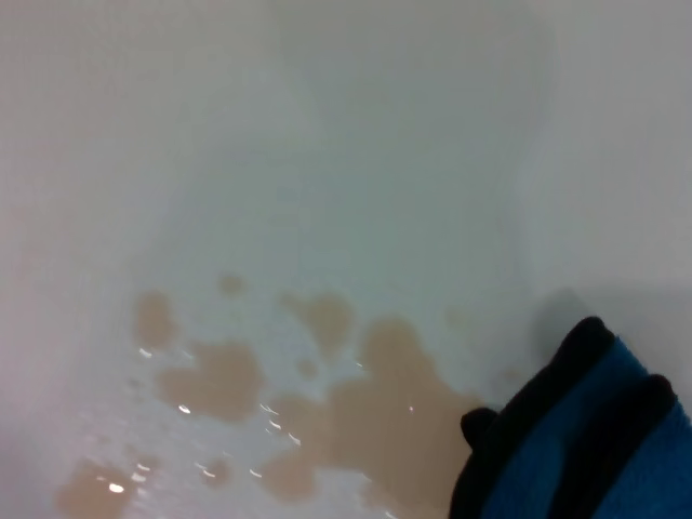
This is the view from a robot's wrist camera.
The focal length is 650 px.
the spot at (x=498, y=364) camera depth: 0.221 m.
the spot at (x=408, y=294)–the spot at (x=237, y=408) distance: 0.070 m.
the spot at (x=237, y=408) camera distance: 0.223 m.
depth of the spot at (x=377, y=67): 0.235 m.
